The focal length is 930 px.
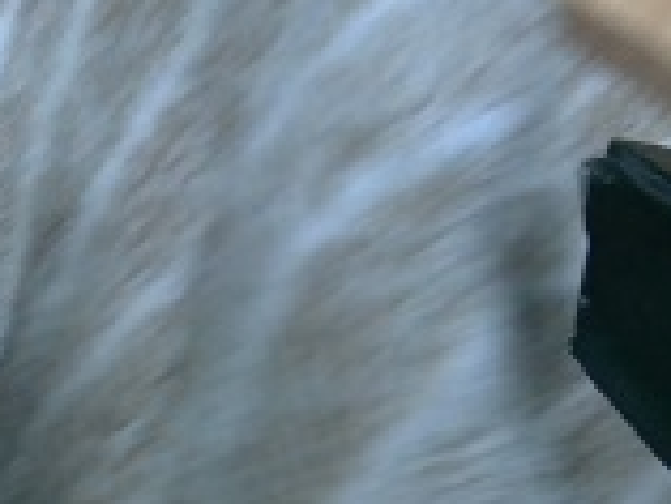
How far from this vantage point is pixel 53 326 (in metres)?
0.128

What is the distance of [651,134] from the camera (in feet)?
0.525

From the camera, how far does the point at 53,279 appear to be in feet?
0.430

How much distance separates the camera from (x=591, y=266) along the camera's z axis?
0.108 metres

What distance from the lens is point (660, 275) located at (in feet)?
0.316

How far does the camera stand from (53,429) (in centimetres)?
12.0
